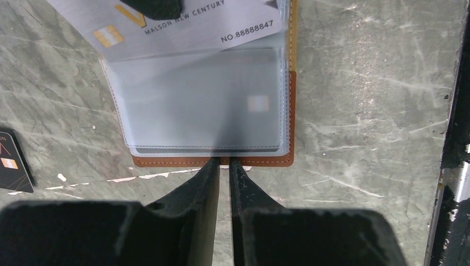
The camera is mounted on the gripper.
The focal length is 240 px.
For alignment with the black card, is a rightward move of the end effector required?
[A] No
[B] Yes
[A]
camera to the black card distance pls
[A] 26.7 cm
[B] 18.4 cm
[B]
